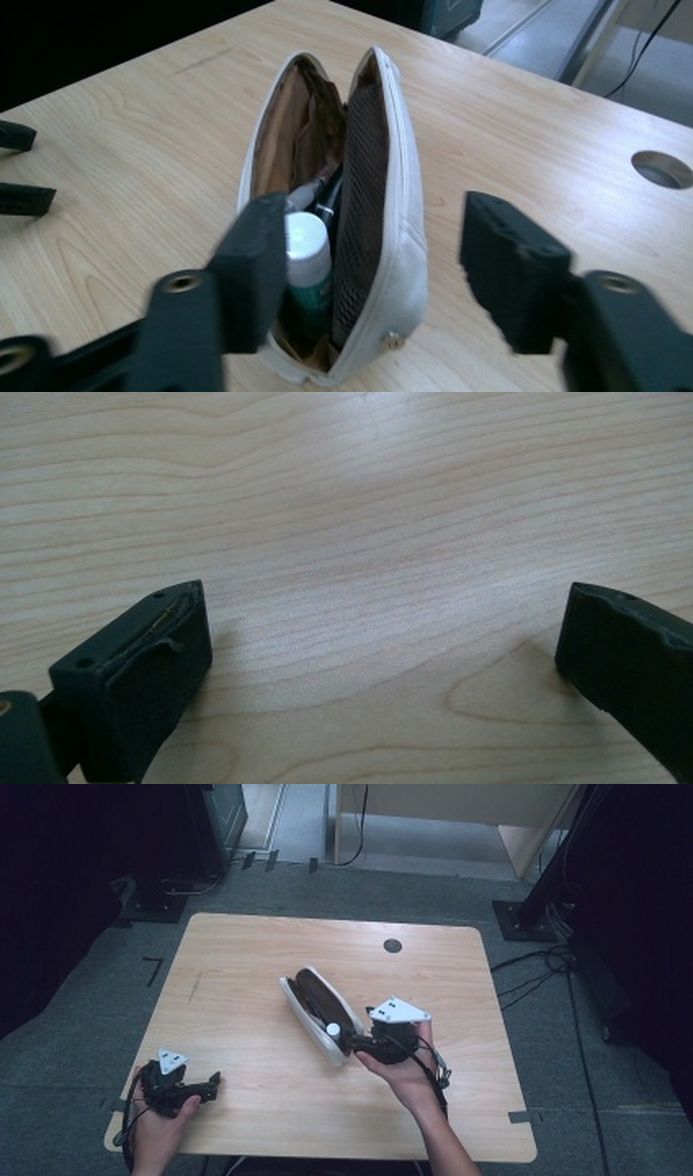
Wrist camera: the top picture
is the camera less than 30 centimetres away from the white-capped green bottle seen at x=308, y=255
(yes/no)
yes

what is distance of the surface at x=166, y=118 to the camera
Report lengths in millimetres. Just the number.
367

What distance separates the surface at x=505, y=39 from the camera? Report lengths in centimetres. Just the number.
180.8

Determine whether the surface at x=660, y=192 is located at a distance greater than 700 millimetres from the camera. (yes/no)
no

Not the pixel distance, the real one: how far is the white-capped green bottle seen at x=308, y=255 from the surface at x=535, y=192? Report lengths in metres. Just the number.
0.235

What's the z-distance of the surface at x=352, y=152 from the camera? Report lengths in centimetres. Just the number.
24.3

